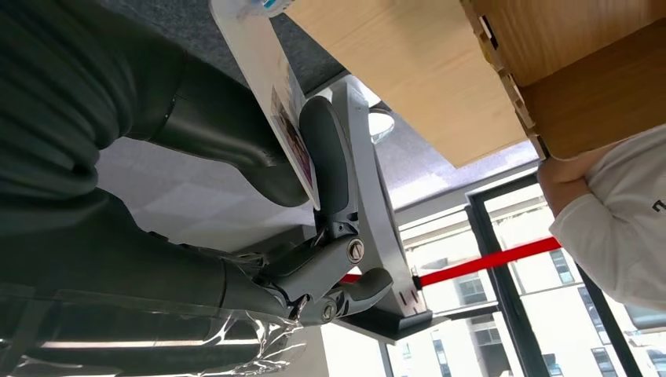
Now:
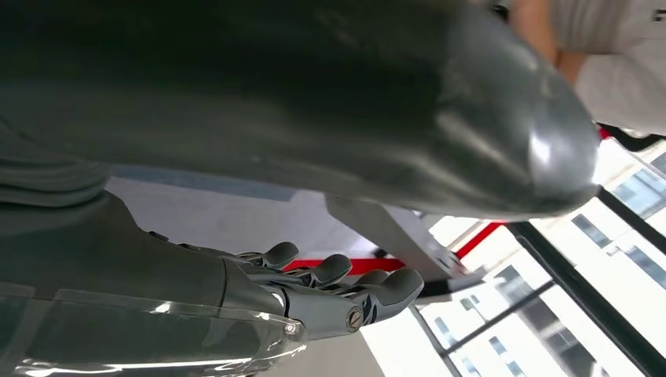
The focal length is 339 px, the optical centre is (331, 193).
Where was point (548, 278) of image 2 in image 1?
[495, 302]
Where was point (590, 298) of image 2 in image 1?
[521, 332]
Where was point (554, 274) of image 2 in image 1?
[501, 301]
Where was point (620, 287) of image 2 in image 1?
[550, 333]
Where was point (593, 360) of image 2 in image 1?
out of view
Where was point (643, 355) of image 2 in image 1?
out of view
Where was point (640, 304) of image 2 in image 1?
[559, 352]
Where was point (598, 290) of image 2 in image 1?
[532, 328]
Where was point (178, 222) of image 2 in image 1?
[178, 154]
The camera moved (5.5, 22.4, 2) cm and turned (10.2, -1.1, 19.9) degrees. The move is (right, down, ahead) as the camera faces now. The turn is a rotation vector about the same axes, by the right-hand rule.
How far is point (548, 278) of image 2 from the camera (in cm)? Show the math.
Same point in image 1: (495, 302)
Lens distortion: small
Corrected for the turn = (495, 302) rotated by (-10.2, 1.1, -19.9) degrees = (554, 303)
Parallax in y = 303 - 278 = 25 px
Pixels from centre = 303 - 193 = 110 px
Depth = (focal length * move down - pixels from centre * move ahead) / parallax = (339 * 22.4 - 110 * 2) / 25 = (7593.6 - 220) / 25 = 7373.6 / 25 = 294.9 cm
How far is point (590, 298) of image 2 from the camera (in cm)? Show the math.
Same point in image 1: (521, 332)
Lens distortion: small
Corrected for the turn = (521, 332) rotated by (-10.2, 1.1, -19.9) degrees = (595, 325)
Parallax in y = 325 - 298 = 27 px
Pixels from centre = 325 - 193 = 132 px
Depth = (focal length * move down - pixels from centre * move ahead) / parallax = (339 * 22.4 - 132 * 2) / 27 = (7593.6 - 264) / 27 = 7329.6 / 27 = 271.5 cm
